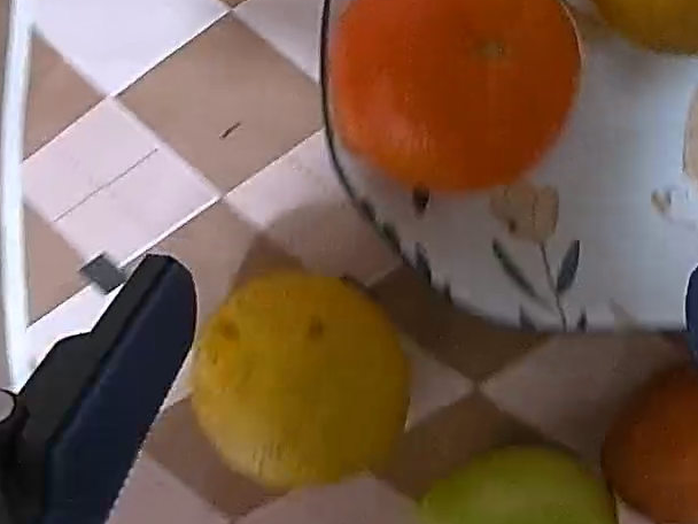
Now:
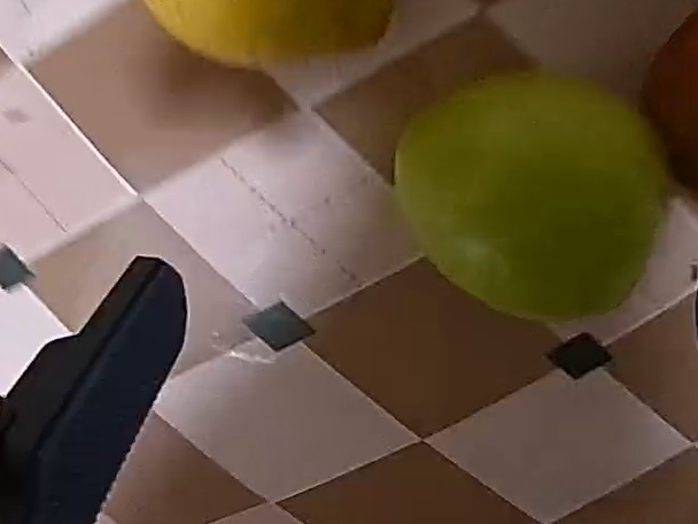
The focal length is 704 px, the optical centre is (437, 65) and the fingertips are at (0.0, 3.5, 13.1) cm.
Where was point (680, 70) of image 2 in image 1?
[626, 448]
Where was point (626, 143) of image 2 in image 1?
[584, 509]
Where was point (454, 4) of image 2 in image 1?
[453, 384]
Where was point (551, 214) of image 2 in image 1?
out of view
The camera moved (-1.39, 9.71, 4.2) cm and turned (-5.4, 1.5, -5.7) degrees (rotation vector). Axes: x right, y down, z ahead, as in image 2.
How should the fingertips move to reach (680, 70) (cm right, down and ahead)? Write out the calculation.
Match in image 1: (626, 448)
Lens distortion: too large to triangulate
Depth ≈ 14.6 cm
Right of the camera ≈ 5.3 cm
Down from the camera ≈ 0.1 cm
Offset = (right, down, depth) − fingertips = (5.3, 0.1, 14.6) − (0.0, 3.5, 13.1) = (5.3, -3.4, 1.5) cm
Between the fingers? no
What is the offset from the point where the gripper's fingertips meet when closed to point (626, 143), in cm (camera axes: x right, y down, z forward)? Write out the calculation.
Match in image 1: (584, 509)
Lens distortion: too large to triangulate
Depth ≈ 13.6 cm
Right of the camera = (x − centre x) × depth / focal length = (626 − 437) × 13.6 / 704 = 3.7 cm
Down from the camera = (y − centre y) × depth / focal length = (143 − 65) × 13.6 / 704 = 1.5 cm
Offset = (right, down, depth) − fingertips = (3.7, 1.5, 13.6) − (0.0, 3.5, 13.1) = (3.7, -2.0, 0.5) cm
Between the fingers? maybe
